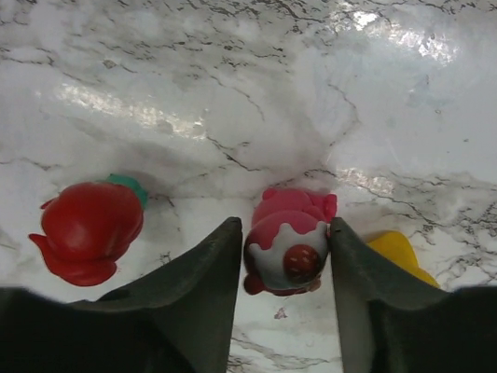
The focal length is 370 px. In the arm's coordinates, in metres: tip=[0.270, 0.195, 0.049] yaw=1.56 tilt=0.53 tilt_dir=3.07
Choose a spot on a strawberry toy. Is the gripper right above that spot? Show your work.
Strawberry toy: at (90, 223)
Going straight down, the gripper lands at: (285, 226)
Gap right in the image ≈ -0.071 m
Gap up in the image ≈ 0.008 m
Image right, in the arm's axes = (cos(yaw), sin(yaw)) = (cos(1.56), sin(1.56)) = (0.011, 1.000)
Image up, in the arm's axes = (-sin(yaw), cos(yaw)) = (-1.000, 0.011)
Move = gap right × image right + gap up × image up = -0.071 × (0.011, 1.000) + 0.008 × (-1.000, 0.011) = (-0.009, -0.071) m
Target = tip + move = (0.270, 0.195) + (-0.009, -0.071) = (0.261, 0.124) m
Length of the move = √((-0.009)² + (-0.071)²) = 0.072 m
Lined up (within 0.02 m)? 0.072 ≥ 0.02, so no
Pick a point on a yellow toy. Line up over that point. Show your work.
Yellow toy: at (392, 245)
Going straight down, the gripper lands at: (285, 226)
Gap right in the image ≈ 0.053 m
Gap up in the image ≈ -0.026 m
Image right, in the arm's axes = (cos(yaw), sin(yaw)) = (cos(1.56), sin(1.56)) = (0.011, 1.000)
Image up, in the arm's axes = (-sin(yaw), cos(yaw)) = (-1.000, 0.011)
Move = gap right × image right + gap up × image up = 0.053 × (0.011, 1.000) + (-0.026) × (-1.000, 0.011) = (0.027, 0.053) m
Target = tip + move = (0.270, 0.195) + (0.027, 0.053) = (0.297, 0.248) m
Length of the move = √(0.027² + 0.053²) = 0.059 m
Already lined up (within 0.02 m)? 0.059 ≥ 0.02, so no
